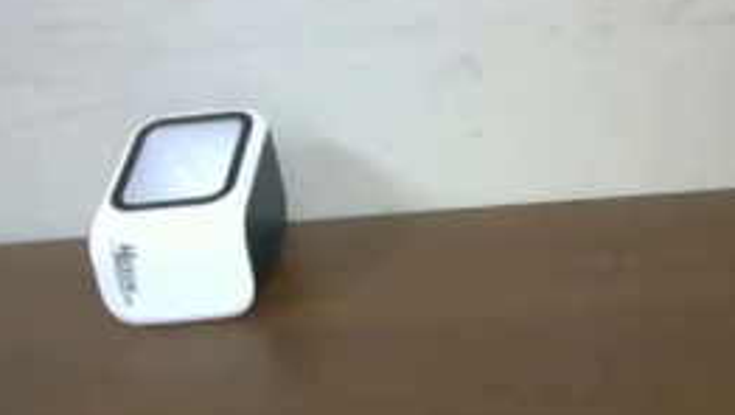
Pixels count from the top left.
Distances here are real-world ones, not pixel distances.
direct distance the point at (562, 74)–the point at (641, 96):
5.4 cm
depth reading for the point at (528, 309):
49.8 cm
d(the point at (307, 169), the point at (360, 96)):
6.8 cm
